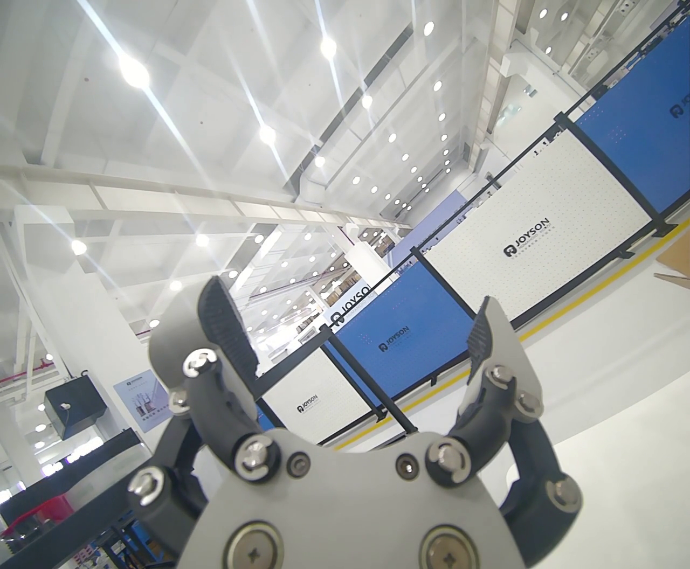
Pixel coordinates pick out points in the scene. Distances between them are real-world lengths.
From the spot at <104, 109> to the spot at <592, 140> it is 7.98 meters.
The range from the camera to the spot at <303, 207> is 11.23 meters.
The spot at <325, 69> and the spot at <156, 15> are 4.41 meters apart.
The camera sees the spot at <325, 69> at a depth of 7.33 meters.
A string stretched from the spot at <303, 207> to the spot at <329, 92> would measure 4.44 meters.
